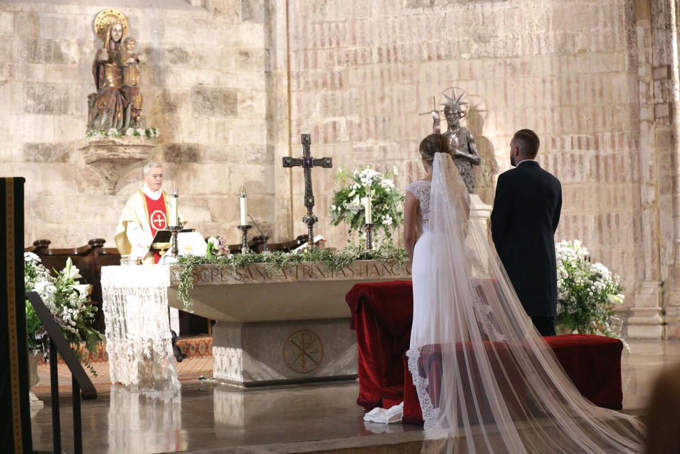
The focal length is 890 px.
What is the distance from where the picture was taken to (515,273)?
5.25 meters

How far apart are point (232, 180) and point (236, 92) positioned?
47.8 inches

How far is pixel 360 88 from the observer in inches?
470

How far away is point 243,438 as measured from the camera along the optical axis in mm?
4730

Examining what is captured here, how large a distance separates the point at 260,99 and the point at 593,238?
15.9 feet

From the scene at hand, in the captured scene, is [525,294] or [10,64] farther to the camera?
[10,64]

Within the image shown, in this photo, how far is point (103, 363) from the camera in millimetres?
9719

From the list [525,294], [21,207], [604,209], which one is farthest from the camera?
[604,209]

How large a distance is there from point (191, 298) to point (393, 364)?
166 cm

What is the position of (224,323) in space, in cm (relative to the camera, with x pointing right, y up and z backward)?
(-94, -78, -724)

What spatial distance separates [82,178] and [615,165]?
22.5ft

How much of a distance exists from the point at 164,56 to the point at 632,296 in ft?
22.4

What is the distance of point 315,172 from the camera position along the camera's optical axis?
39.3ft

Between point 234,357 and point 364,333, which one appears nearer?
point 364,333

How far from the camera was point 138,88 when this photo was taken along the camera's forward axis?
11.4 metres

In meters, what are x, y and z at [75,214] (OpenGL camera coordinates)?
(-3.42, 0.17, -11.52)

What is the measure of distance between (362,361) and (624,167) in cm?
696

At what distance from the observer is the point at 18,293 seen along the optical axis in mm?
3201

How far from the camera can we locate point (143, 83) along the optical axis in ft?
38.9

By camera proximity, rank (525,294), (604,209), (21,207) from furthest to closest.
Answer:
(604,209) → (525,294) → (21,207)

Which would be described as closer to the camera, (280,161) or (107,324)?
(107,324)

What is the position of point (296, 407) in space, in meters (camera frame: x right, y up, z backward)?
(-0.29, -1.18, -5.83)

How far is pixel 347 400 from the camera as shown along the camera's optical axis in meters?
6.09
